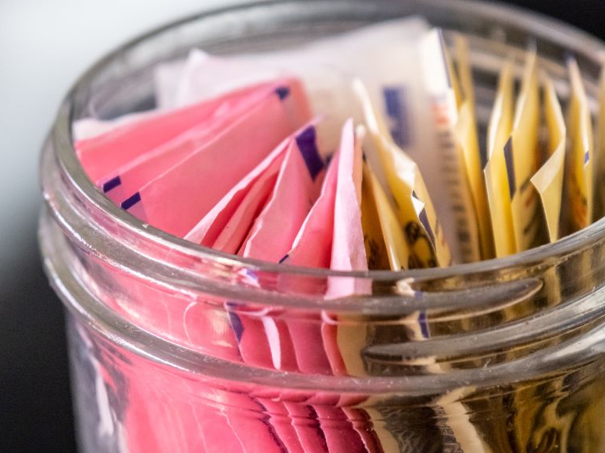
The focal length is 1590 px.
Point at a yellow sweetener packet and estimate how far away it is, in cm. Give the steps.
Pixel: (469, 143)
Edges: (453, 32), (484, 258)
Span in the image = sqrt((484 - 453)^2 + (258 - 32)^2) = 228 px
Physical span: about 2.8 cm
Depth = focal length * physical span / span in the image = 1590 * 2.8 / 228 = 19.5 cm
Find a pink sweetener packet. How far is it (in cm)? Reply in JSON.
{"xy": [341, 434], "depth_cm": 17.7}
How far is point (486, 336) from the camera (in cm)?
17.5
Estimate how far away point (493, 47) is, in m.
0.237
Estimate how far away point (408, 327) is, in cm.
17.2
